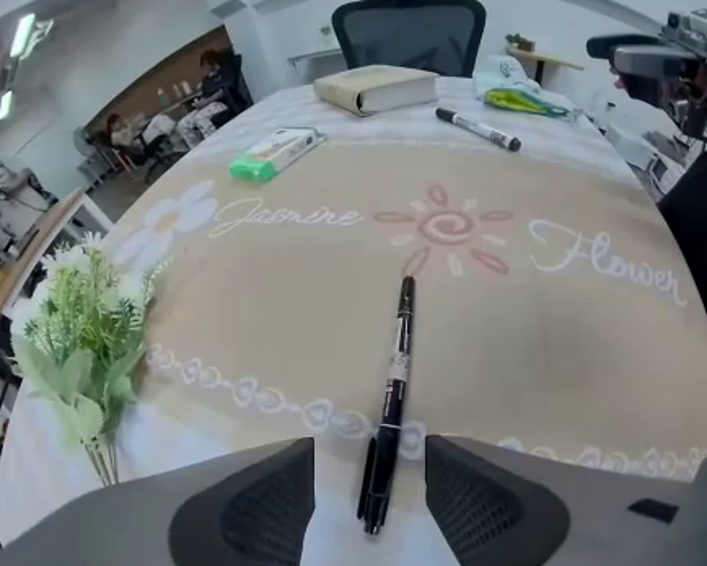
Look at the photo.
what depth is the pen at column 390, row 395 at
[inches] Close to 4.8 inches.
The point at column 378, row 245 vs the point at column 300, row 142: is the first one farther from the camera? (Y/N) N
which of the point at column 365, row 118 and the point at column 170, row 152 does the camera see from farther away That would be the point at column 170, row 152.
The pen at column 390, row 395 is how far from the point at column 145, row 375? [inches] Straight line: 7.9 inches.
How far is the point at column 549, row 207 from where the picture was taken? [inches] It's 7.6 inches away.
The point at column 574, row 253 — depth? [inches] Depth: 6.3 inches.
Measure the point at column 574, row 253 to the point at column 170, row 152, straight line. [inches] That's roughly 182.3 inches.
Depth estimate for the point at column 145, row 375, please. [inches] Depth: 6.5 inches.
